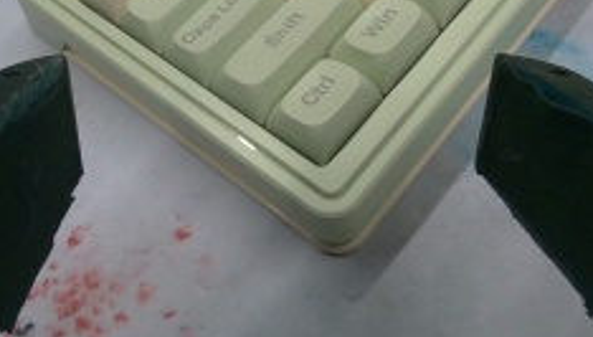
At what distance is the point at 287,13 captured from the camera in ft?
0.450

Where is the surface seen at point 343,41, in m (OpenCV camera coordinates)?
(0.011, -0.031, 0.132)

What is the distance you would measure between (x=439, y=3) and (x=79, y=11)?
0.102 meters

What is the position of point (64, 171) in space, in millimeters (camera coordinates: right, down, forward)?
(-41, 0, 95)

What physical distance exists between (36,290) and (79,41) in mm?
72

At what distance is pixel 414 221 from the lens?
0.452ft

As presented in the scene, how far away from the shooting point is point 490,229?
5.26 inches

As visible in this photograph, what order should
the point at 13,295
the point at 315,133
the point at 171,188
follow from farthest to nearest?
the point at 171,188, the point at 315,133, the point at 13,295

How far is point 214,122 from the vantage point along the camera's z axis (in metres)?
0.135

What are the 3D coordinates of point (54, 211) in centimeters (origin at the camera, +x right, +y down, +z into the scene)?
(-4.1, 0.7, 9.1)

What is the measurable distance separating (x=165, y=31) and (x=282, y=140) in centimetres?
4.6

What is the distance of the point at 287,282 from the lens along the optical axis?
136 mm

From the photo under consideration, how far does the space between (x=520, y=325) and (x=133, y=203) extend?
101mm

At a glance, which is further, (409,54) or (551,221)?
(409,54)

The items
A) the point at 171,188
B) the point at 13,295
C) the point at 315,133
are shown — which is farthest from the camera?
the point at 171,188

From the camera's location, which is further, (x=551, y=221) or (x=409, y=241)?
(x=409, y=241)

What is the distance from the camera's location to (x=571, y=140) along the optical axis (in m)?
0.084

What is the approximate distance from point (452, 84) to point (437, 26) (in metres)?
0.016

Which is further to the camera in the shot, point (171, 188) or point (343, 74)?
point (171, 188)

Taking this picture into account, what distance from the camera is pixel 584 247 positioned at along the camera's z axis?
8.4cm

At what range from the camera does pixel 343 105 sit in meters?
0.123

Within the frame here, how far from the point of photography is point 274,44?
0.133 meters
